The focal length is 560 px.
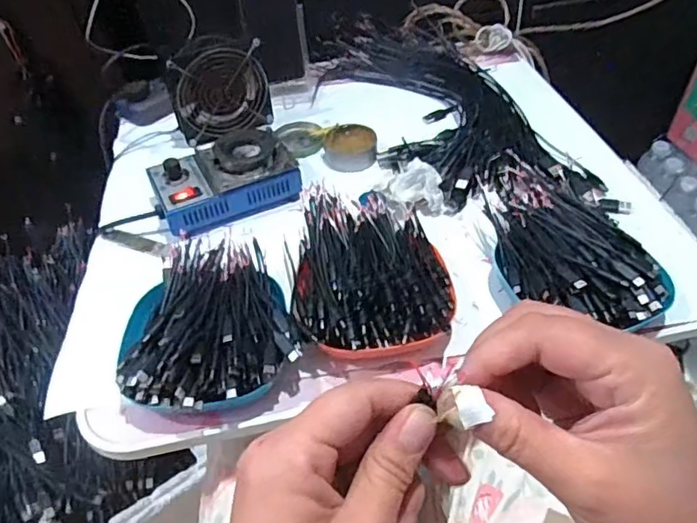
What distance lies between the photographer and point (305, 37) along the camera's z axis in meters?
0.790

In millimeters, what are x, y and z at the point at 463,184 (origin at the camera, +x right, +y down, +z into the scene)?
(127, -84, 619)

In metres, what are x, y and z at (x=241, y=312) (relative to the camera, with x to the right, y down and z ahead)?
(-0.089, 0.043, 0.472)

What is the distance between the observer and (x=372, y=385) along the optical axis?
22.3 cm

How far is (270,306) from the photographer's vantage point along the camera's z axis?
478 millimetres

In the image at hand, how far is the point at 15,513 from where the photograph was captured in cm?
74.7

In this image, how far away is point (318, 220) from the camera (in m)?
0.532

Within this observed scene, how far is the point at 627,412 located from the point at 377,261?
0.303 metres

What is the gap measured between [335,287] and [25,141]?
24.14 inches

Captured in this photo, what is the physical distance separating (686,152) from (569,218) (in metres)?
0.760

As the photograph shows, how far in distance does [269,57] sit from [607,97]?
735 millimetres

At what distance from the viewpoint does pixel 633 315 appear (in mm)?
458

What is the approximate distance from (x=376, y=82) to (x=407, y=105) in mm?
74

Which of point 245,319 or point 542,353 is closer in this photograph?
point 542,353

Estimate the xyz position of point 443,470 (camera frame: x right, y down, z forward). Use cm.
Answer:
(3.9, 8.6, 23.1)

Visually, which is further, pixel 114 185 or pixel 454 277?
pixel 114 185

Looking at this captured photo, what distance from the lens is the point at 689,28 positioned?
102.7 centimetres

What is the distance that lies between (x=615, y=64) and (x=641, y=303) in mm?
833

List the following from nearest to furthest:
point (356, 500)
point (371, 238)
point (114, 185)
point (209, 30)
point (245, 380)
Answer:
1. point (356, 500)
2. point (245, 380)
3. point (371, 238)
4. point (114, 185)
5. point (209, 30)

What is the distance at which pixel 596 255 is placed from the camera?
0.484 meters

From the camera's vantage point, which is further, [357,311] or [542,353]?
[357,311]

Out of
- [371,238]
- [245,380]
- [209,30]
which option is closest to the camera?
[245,380]

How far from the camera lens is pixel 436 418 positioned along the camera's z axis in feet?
0.730
